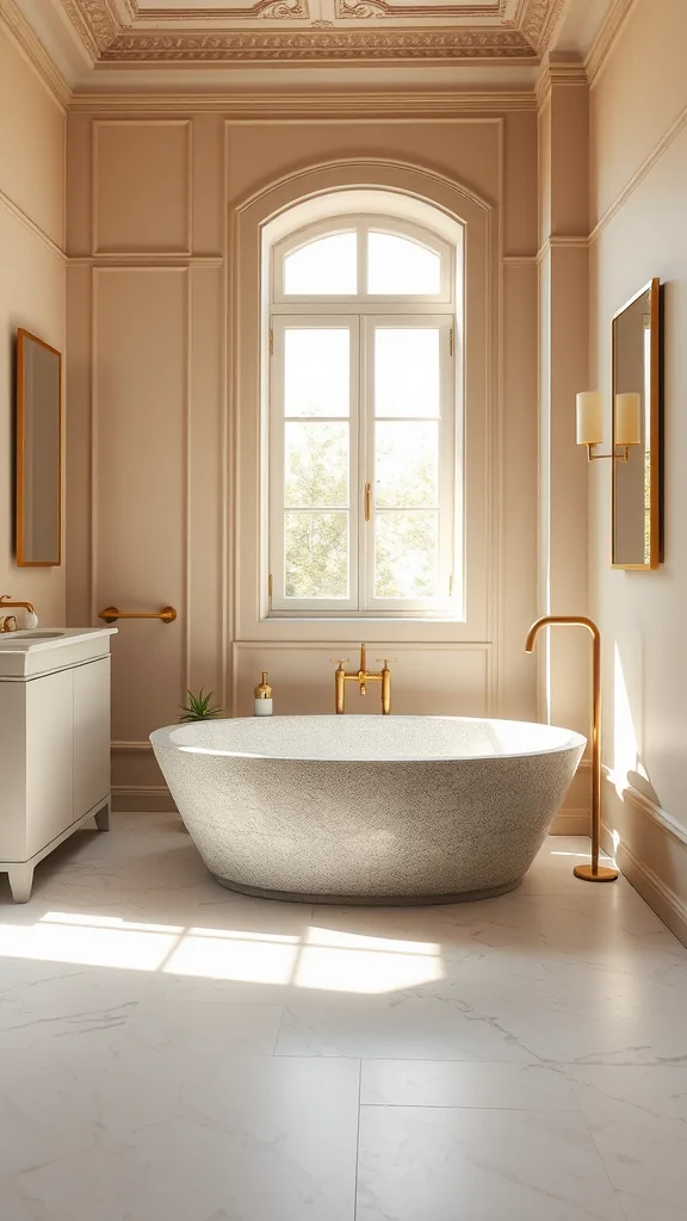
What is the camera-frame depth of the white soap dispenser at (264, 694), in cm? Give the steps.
Opposite edges: (263, 671), (263, 716)
True size across the view ≈ 16.9 cm
Apparent size = 716 - 671 = 45 px
Focal length ≈ 1000 px
Depth = focal length · true size / apparent size = 1000 · 16.9 / 45 = 375.6 cm
